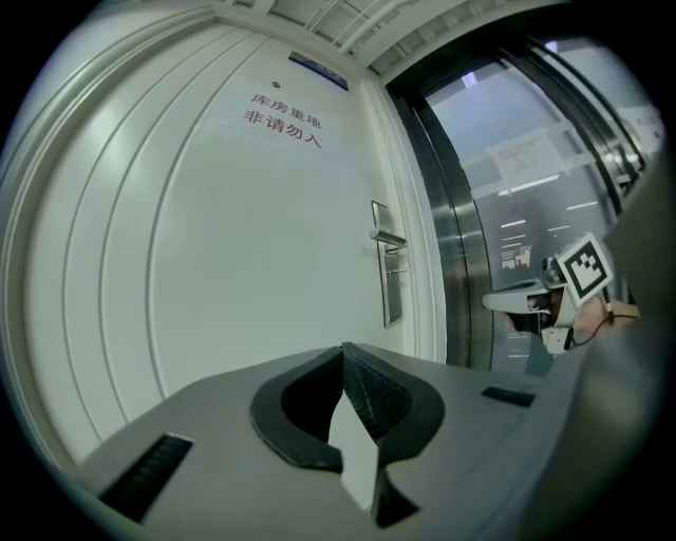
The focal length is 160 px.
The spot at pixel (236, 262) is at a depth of 196 mm.
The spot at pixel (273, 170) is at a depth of 246 mm.
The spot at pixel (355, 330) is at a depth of 309 mm.
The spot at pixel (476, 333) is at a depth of 562 mm.
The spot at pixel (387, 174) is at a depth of 480 mm.
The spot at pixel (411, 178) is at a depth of 502 mm.
